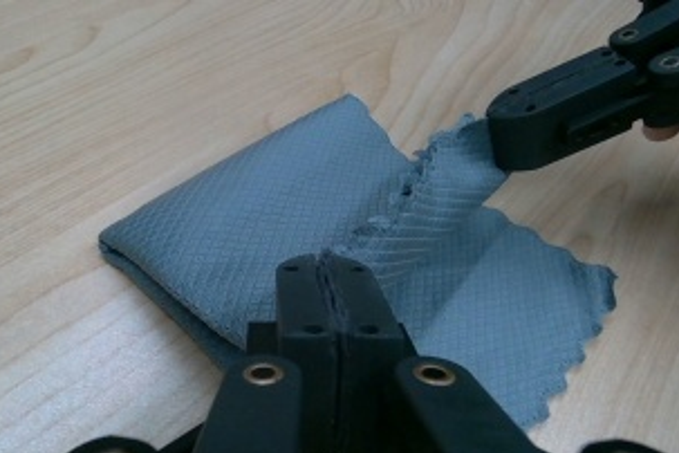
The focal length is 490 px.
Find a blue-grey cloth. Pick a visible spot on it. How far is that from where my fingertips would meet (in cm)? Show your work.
Where the fingertips would meet: pixel (312, 301), depth ≈ 11.4 cm
Blue-grey cloth: pixel (500, 303), depth ≈ 16.5 cm
Forward = object depth - fingertip depth = 16.5 - 11.4 = 5.1 cm
Right of the fingertips ≈ 6.9 cm
Down from the fingertips ≈ 0.4 cm
Total distance = sqrt(forward^2 + right^2 + down^2) = sqrt(5.1^2 + 6.9^2 + 0.4^2) = 8.6 cm
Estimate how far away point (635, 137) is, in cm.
24.5
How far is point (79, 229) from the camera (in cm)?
16.0
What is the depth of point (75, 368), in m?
0.132
